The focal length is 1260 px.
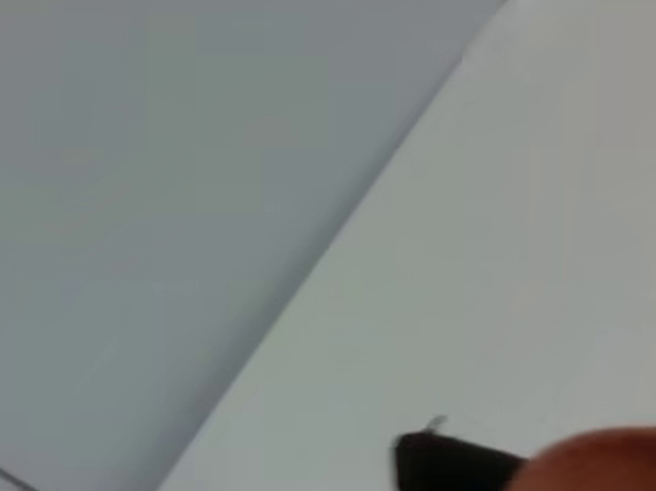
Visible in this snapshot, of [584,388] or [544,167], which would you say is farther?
[544,167]

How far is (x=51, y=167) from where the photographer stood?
672 mm

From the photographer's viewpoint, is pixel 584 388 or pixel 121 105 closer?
pixel 584 388

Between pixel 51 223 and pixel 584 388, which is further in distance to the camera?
pixel 51 223

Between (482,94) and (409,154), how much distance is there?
53mm

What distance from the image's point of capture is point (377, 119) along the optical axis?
0.750 metres

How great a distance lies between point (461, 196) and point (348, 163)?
0.118m

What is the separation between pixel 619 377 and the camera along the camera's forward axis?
49.2cm

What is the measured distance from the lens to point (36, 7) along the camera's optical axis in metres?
0.650

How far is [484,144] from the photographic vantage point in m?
0.662

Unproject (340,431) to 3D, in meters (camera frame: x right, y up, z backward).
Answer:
(0.006, -0.089, -0.602)

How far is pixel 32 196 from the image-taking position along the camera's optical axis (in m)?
0.671

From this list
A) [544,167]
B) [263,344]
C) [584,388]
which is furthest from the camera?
[263,344]

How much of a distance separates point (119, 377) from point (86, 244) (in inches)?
3.24

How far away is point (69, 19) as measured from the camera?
2.163 feet

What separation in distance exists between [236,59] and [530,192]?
0.633 ft

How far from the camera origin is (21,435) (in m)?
0.696

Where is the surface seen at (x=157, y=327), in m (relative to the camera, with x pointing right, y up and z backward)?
(-0.098, -0.047, -0.719)

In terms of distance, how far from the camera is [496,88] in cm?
68.5

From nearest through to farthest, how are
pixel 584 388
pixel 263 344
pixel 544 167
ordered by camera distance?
pixel 584 388
pixel 544 167
pixel 263 344

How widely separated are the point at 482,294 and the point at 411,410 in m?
0.063

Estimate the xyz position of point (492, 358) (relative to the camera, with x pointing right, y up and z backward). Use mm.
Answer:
(70, -49, -552)

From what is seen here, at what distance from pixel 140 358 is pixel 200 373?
0.129 feet
